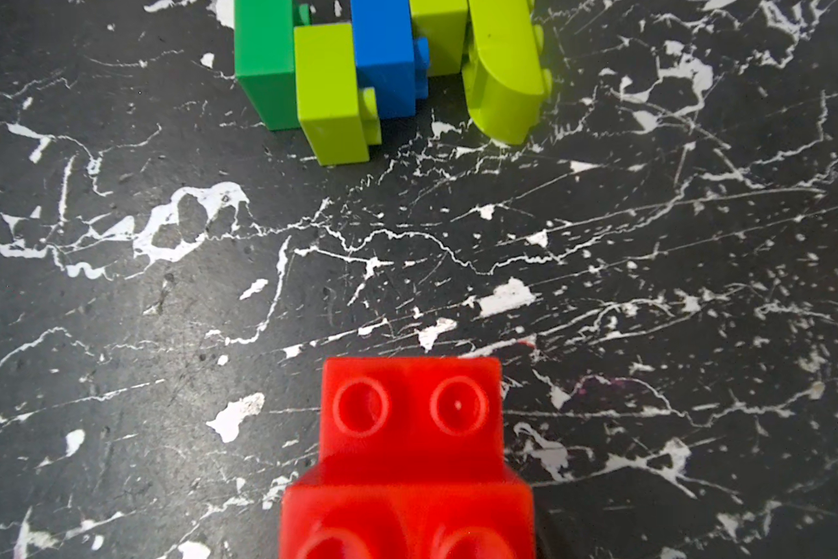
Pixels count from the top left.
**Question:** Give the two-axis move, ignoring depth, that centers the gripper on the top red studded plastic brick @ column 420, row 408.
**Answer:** Left: 0.1 inches, then up: 1.4 inches

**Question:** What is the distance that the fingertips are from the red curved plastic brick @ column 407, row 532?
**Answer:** 1.8 inches

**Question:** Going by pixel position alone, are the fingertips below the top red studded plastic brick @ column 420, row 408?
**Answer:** Yes

